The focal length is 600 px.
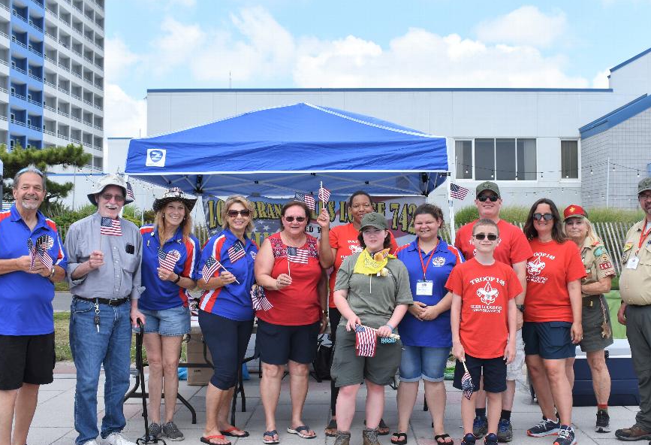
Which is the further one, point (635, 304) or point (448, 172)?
point (448, 172)

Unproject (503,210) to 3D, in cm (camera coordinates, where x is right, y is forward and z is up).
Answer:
(585, 1964, 41)

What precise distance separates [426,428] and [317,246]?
5.92 ft

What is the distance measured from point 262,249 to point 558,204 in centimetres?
2144

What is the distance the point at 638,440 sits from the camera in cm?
468

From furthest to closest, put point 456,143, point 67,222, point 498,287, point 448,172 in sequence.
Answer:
point 456,143
point 67,222
point 448,172
point 498,287

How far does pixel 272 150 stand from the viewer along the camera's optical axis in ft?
18.9

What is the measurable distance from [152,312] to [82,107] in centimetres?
6424

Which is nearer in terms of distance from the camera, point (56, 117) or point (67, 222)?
point (67, 222)

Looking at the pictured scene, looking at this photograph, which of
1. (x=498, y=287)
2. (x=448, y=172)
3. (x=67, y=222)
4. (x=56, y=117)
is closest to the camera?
(x=498, y=287)

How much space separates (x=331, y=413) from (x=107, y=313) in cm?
210

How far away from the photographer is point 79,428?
14.2 ft

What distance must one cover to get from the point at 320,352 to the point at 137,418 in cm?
177

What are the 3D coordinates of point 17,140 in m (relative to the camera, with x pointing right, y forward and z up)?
(-25.51, 50.72, 6.82)

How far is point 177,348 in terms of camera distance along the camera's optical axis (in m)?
4.78

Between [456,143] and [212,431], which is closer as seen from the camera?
[212,431]

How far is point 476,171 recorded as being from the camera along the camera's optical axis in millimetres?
23640

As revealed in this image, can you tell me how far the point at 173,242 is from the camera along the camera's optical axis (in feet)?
15.7

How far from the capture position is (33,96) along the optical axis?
55213 millimetres

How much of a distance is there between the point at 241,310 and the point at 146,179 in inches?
102

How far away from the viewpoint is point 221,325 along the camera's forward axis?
4.67 m

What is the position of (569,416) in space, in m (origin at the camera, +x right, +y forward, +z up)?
(1.87, 4.59, -1.49)

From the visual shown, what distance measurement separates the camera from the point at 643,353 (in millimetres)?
4699
